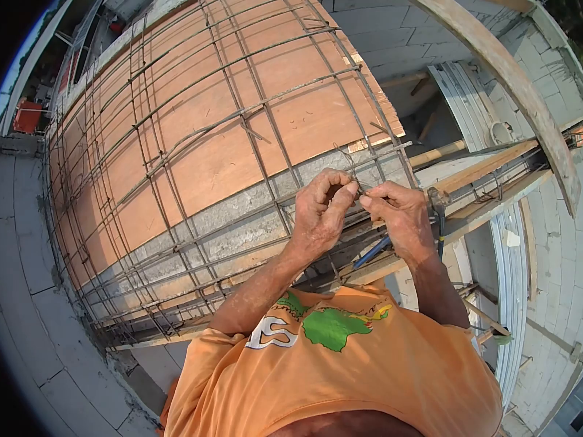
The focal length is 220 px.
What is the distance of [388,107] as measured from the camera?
13.67 inches

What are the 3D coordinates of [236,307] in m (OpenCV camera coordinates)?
(-0.086, 0.132, 0.311)

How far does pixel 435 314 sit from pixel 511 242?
185.6cm

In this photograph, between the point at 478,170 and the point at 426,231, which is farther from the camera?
the point at 478,170

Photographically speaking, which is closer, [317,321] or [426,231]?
[426,231]

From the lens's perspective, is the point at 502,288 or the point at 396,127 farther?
the point at 502,288

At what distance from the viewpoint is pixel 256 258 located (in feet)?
1.342

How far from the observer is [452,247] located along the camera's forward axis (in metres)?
3.000

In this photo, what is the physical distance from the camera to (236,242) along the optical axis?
1.352 ft

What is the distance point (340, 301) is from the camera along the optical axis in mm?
354

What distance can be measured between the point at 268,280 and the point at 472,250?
412.3 cm

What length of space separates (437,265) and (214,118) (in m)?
0.459

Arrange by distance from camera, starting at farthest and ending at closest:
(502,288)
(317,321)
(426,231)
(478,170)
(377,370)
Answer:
(502,288)
(478,170)
(317,321)
(426,231)
(377,370)

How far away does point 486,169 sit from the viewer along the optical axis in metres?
0.338

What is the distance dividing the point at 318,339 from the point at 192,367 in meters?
0.186

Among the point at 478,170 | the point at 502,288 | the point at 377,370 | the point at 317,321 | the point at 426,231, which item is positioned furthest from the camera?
the point at 502,288

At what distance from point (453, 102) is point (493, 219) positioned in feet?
3.424

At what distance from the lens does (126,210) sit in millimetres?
436

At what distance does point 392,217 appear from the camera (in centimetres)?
24.9

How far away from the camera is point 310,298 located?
0.385m

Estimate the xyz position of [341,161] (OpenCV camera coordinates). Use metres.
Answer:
(0.086, -0.100, 0.379)

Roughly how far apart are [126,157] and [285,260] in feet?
1.598

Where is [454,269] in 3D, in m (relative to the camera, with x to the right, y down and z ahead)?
(2.837, 0.920, 3.093)
